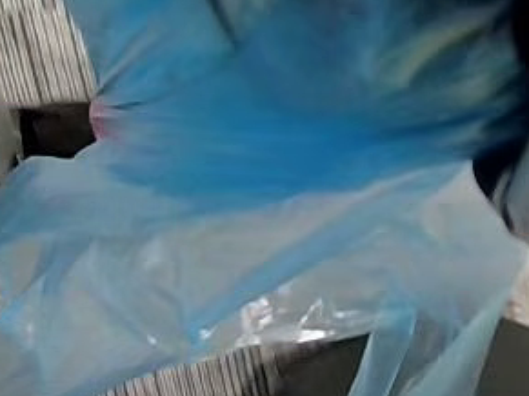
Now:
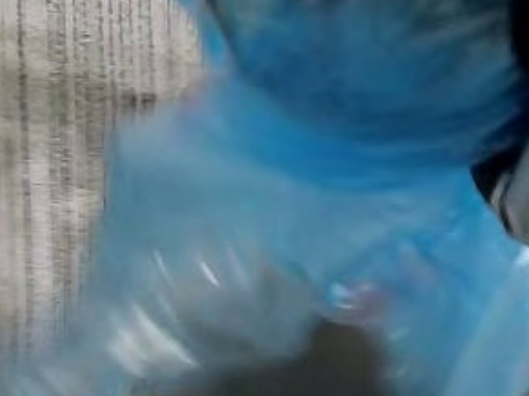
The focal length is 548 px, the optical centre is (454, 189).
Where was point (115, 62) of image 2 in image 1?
hidden
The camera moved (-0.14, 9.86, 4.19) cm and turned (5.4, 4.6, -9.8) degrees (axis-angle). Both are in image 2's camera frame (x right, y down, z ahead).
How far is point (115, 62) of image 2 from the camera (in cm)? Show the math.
Same point in image 1: hidden, so can't triangulate
Depth by eye ≈ 50.4 cm
